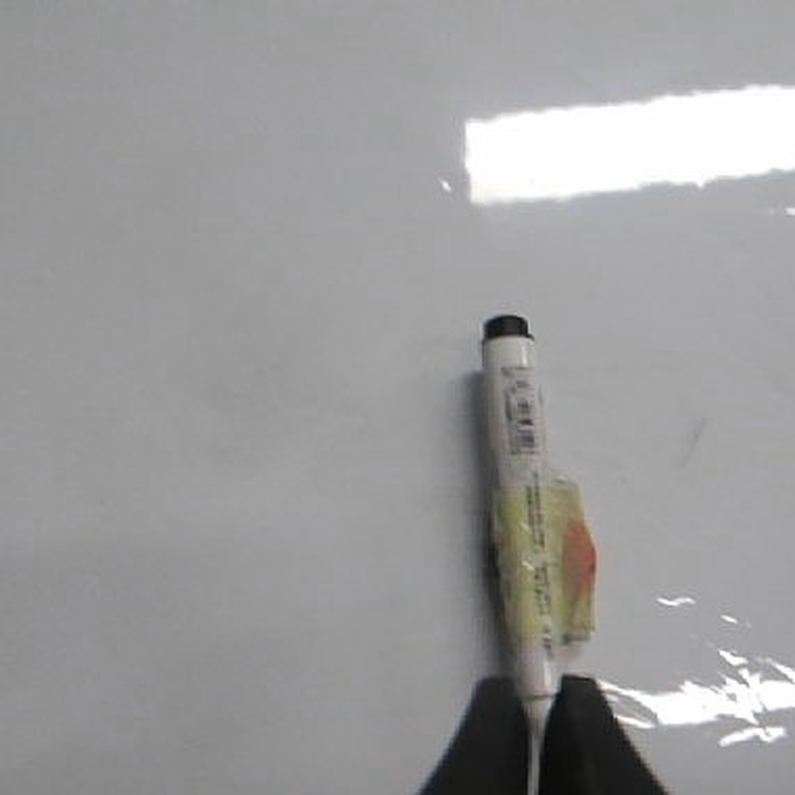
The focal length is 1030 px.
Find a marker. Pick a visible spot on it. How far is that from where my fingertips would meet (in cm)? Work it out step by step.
Where the fingertips would meet: pixel (532, 751), depth: about 11.6 cm
Marker: pixel (545, 551), depth: about 28.4 cm
Forward = object depth - fingertip depth = 28.4 - 11.6 = 16.8 cm
Right of the fingertips: about 0.3 cm
Down from the fingertips: about -0.7 cm
Straight-line distance = sqrt(forward^2 + right^2 + down^2) = sqrt(16.8^2 + 0.3^2 + (-0.7)^2) = 16.8 cm
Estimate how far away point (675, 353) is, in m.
0.322
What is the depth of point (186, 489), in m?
0.302
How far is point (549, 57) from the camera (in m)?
0.334
